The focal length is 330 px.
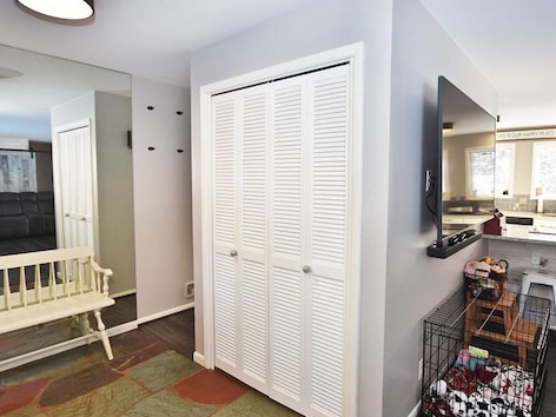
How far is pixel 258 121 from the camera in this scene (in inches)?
83.3

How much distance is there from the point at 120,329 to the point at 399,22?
334 cm

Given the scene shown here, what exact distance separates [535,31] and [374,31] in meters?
1.33

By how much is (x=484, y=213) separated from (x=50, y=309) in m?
3.43

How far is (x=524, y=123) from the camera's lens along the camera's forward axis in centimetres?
517

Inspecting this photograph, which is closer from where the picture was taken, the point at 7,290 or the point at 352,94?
the point at 352,94

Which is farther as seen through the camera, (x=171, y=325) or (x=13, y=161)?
(x=171, y=325)

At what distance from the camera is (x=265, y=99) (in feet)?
6.75

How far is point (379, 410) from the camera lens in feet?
5.45

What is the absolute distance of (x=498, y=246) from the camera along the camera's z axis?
129 inches

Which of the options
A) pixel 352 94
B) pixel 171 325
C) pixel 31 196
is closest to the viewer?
pixel 352 94

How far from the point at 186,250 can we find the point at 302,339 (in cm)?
210

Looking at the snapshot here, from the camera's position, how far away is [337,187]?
1738 mm

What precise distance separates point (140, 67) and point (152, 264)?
1.85 m

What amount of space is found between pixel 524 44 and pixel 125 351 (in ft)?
12.8

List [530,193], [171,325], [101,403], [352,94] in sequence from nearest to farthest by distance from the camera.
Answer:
[352,94] < [101,403] < [171,325] < [530,193]

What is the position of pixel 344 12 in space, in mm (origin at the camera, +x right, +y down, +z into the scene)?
(344, -998, 1657)

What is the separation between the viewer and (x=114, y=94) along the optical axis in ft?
10.3

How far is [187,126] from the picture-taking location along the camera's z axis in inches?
145

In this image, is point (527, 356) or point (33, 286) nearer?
point (527, 356)

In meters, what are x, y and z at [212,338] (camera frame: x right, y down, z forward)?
(-0.48, 0.98, 2.59)

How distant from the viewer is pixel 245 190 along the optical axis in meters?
2.24

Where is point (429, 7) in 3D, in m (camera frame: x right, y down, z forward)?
(0.85, -1.13, 1.78)
